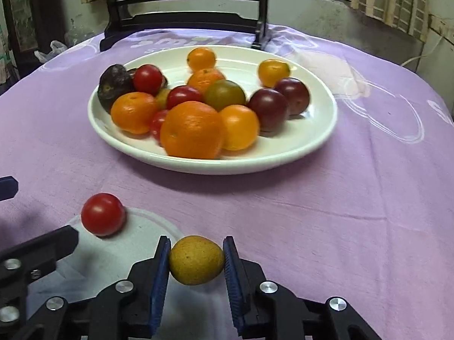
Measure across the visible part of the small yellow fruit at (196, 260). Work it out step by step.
Real size ≈ 2.4 cm
Edge pixels: (196, 235), (196, 285)
Size in the image = 285 - 235 = 50 px
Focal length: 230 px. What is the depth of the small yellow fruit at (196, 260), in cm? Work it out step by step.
Depth = focal length × real size / size in the image = 230 × 2.4 / 50 = 11.0 cm
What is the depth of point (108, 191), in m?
0.18
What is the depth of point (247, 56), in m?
0.29
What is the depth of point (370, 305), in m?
0.11
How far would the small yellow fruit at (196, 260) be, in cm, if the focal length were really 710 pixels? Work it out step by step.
Depth = focal length × real size / size in the image = 710 × 2.4 / 50 = 34.1 cm
